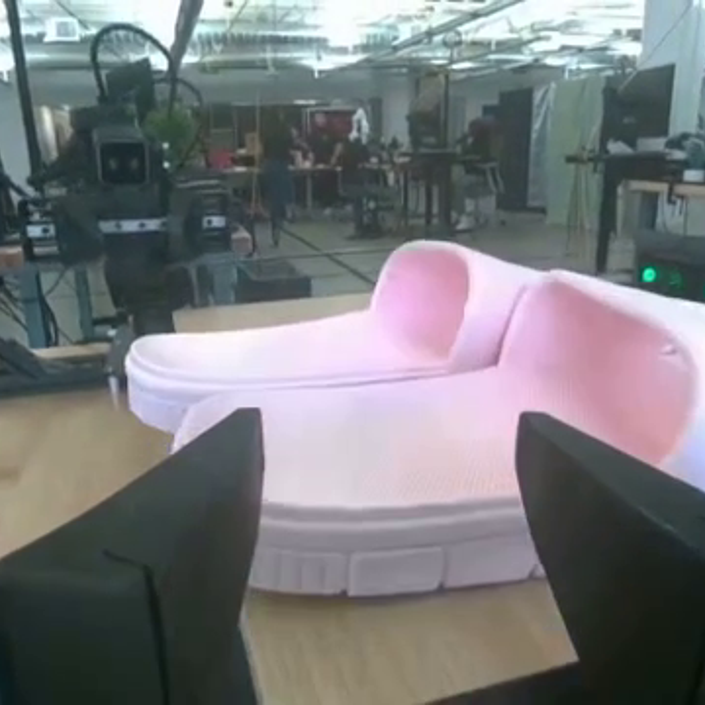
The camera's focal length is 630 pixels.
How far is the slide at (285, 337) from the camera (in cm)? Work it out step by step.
True span ≈ 16.7 cm
Edges: (126, 371), (521, 289)
Span in pixels = √((521 − 126)² + (371 − 289)²) = 403 px
Depth = focal length × true span ÷ span in pixels = 630 × 16.7 ÷ 403 = 26.1 cm
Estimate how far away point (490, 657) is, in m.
0.14
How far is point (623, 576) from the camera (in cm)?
7.4
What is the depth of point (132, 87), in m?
0.60
